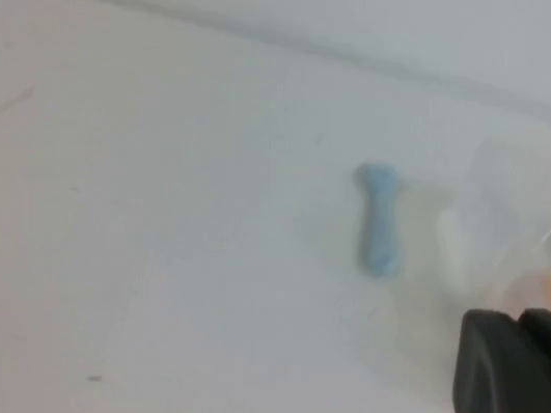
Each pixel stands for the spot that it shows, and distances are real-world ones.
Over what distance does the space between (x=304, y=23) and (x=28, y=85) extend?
0.328m

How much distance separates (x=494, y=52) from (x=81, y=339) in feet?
1.967

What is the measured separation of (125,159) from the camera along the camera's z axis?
47.6 centimetres

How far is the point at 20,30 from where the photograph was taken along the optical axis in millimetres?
635

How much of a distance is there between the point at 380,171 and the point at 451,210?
2.61 inches

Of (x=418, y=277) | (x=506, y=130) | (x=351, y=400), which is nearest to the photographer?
(x=351, y=400)

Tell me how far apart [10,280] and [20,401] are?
0.084 meters

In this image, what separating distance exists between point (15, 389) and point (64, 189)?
0.174m

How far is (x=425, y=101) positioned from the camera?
0.722 m

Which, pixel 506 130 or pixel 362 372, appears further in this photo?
pixel 506 130

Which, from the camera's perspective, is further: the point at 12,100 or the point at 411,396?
the point at 12,100

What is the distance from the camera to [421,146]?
61.3 centimetres

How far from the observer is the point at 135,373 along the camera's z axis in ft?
0.996

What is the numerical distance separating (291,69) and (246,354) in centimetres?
44.8

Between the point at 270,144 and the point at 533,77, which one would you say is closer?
the point at 270,144

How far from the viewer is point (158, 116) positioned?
54.9cm

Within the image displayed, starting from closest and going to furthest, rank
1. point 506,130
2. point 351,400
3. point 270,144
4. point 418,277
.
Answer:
point 351,400 → point 418,277 → point 270,144 → point 506,130

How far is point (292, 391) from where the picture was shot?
0.318 m

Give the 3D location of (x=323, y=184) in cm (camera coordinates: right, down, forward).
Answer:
(3.9, -1.8, 51.0)

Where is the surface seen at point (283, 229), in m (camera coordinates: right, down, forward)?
(0.006, 0.016, 0.440)

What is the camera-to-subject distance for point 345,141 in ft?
1.923

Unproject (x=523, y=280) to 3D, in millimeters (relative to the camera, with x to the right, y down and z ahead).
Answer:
(176, 53, 450)

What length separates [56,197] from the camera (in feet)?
1.359
